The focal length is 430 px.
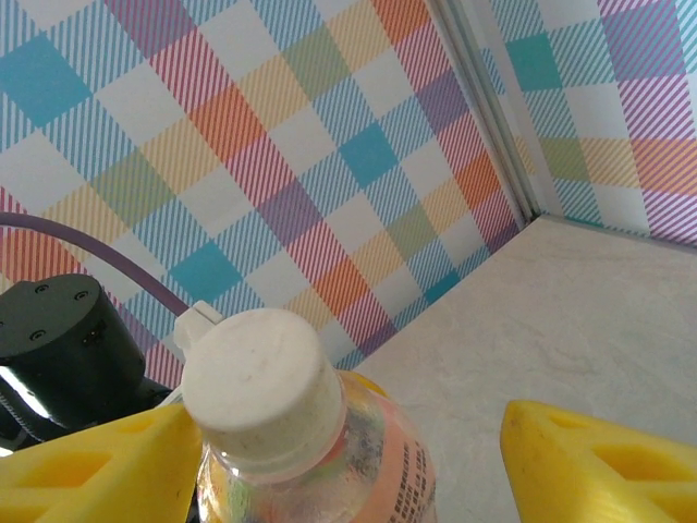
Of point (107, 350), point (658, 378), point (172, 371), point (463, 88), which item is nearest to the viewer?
point (107, 350)

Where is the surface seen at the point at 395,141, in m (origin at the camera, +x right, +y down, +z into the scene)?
(0.095, -0.220, 0.771)

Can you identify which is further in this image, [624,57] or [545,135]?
[545,135]

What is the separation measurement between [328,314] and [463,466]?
0.371m

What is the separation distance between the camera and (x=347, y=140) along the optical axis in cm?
73.8

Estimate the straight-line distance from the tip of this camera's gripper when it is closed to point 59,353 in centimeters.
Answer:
16.2

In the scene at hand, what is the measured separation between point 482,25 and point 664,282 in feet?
1.597

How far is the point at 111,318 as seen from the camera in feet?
0.699

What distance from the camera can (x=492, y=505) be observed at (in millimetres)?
484

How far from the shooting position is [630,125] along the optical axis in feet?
1.957

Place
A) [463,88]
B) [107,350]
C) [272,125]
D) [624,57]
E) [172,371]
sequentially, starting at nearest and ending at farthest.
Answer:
[107,350]
[624,57]
[272,125]
[172,371]
[463,88]

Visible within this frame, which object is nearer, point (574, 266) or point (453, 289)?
point (574, 266)

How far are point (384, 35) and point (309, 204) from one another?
12.13 inches

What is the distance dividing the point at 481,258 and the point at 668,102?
44.7cm

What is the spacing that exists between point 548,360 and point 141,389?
53.9cm

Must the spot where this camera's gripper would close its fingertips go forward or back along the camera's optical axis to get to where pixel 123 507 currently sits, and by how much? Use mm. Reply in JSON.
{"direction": "back", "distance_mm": 29}

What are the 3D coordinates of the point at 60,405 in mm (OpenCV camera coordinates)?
(-137, 69, 205)

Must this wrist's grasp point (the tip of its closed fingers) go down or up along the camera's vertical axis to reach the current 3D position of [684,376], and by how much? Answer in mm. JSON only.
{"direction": "down", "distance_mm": 94}

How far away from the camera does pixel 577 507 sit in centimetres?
6.5

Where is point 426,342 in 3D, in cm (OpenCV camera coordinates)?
(14.5, 13.9, 74.9)

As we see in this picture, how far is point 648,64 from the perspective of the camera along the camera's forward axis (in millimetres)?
523

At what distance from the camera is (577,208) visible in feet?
2.608

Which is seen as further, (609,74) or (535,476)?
(609,74)

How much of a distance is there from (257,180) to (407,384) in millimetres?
414

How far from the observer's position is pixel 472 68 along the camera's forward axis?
758 millimetres

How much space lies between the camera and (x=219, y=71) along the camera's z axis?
2.101 ft

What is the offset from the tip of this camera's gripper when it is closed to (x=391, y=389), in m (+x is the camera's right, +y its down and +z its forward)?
(0.078, 0.174, 0.613)
